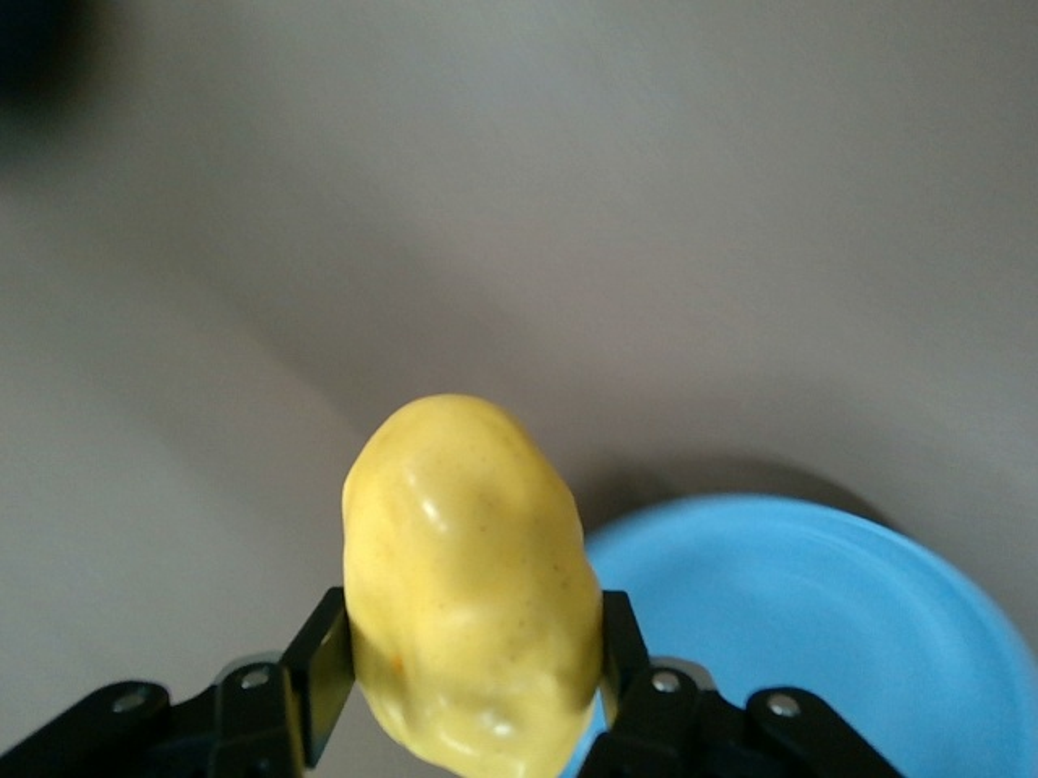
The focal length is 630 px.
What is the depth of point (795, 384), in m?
0.25
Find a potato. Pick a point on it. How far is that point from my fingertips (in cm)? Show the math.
Where the fingertips would meet: pixel (481, 619), depth ≈ 16.4 cm
Potato: pixel (474, 595), depth ≈ 11.9 cm
Forward = object depth - fingertip depth = 11.9 - 16.4 = -4.5 cm
Right of the fingertips ≈ 0.2 cm
Down from the fingertips ≈ -2.1 cm
Straight-line distance = √(forward² + right² + down²) = √((-4.5)² + 0.2² + (-2.1)²) = 5.0 cm
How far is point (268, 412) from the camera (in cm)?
30.8
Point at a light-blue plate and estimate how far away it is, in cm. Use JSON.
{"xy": [766, 590], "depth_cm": 25.5}
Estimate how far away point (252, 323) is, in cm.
30.0
